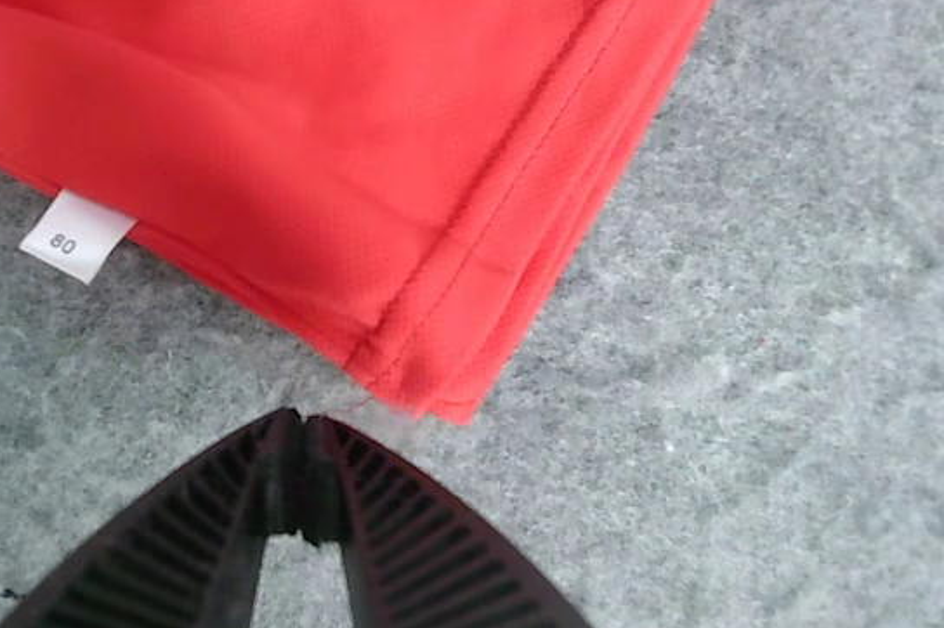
Question: How far into the scene is the white tag @ (75, 238), counting from the camera (mm)? Leave out the unit.
Answer: 165

Question: How wide should I open the fingers to get around the white tag @ (75, 238) (mm)? Leave out the unit.
Answer: 16

